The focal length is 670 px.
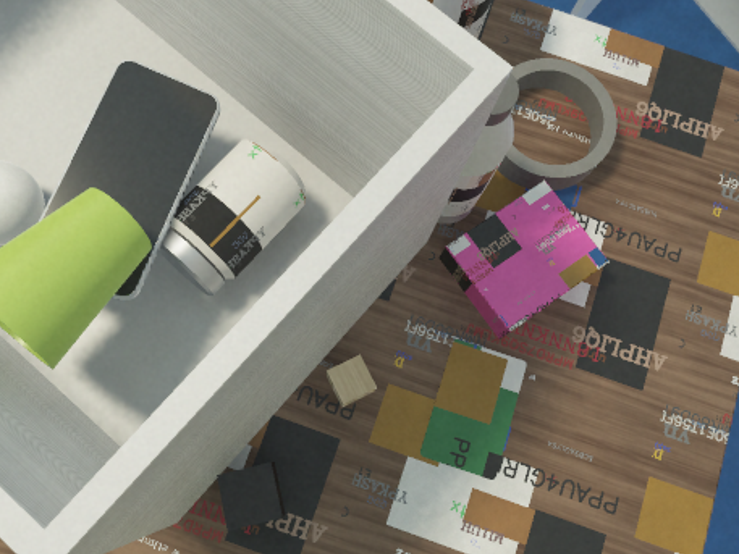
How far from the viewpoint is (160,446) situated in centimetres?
23.1

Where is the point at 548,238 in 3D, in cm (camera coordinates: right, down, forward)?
(12.4, -2.6, 47.1)

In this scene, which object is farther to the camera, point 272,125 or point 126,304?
point 272,125

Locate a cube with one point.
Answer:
(251, 496)

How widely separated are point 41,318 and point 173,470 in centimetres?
11.5

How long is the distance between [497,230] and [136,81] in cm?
25.6

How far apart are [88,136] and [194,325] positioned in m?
0.139

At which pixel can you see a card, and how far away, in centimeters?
[472,409], 46.1 centimeters

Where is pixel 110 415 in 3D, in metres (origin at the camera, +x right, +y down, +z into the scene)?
(-0.173, 0.093, 0.439)

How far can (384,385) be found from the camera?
0.462 metres

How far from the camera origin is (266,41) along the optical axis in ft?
1.298

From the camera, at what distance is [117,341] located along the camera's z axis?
453 mm

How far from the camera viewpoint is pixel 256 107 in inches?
19.32

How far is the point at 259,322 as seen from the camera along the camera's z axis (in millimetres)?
245

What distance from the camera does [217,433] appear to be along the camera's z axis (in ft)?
1.009

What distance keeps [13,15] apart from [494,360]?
0.443 m

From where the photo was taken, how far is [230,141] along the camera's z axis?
0.500m
